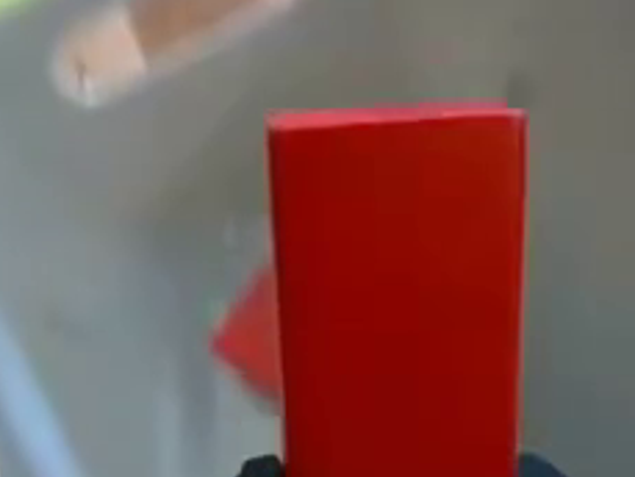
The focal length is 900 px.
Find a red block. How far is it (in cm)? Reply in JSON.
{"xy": [400, 397], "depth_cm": 8.9}
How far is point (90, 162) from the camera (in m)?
0.202
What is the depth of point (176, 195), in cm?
22.3
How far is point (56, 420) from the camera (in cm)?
19.3
